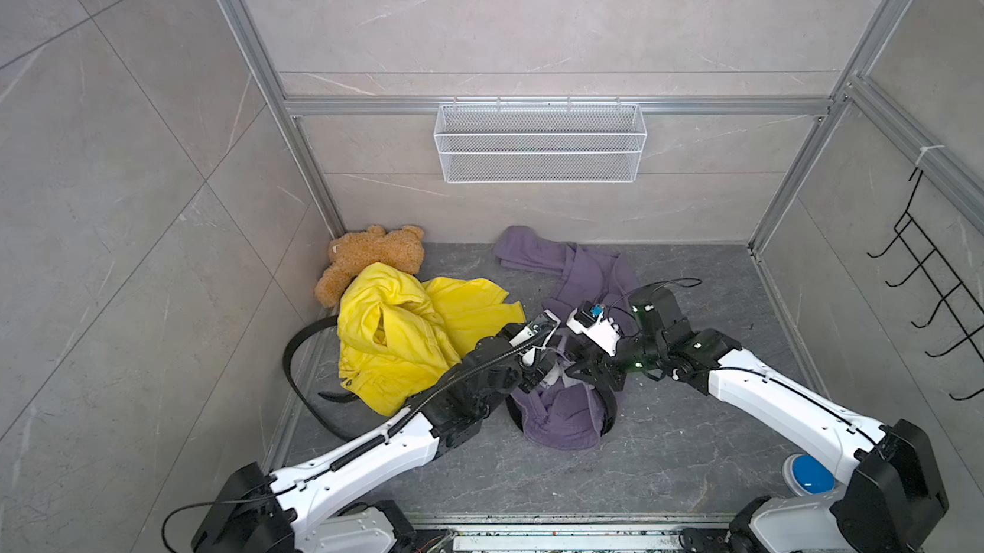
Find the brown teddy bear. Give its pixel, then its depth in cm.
(404, 249), 108.8 cm
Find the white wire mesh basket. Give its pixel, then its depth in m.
(486, 151), 0.951 m
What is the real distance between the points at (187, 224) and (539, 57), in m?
0.696
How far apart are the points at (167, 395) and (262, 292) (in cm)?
28.5
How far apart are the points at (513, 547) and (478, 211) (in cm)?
79.0
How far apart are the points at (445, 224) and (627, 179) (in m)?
0.525
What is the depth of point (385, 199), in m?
1.142
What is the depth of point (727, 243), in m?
1.255
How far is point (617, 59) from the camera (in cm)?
87.0
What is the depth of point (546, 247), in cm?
120.3
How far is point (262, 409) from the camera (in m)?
0.894
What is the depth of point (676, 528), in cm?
79.6
